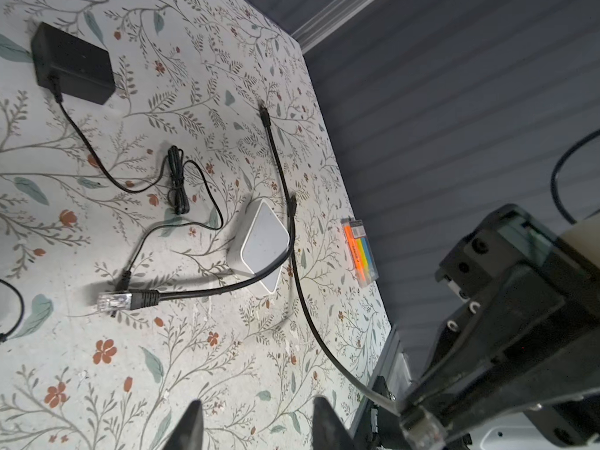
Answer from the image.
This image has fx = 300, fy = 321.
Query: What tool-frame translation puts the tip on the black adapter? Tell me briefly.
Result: Approximately 136 mm left, 103 mm up and 195 mm forward.
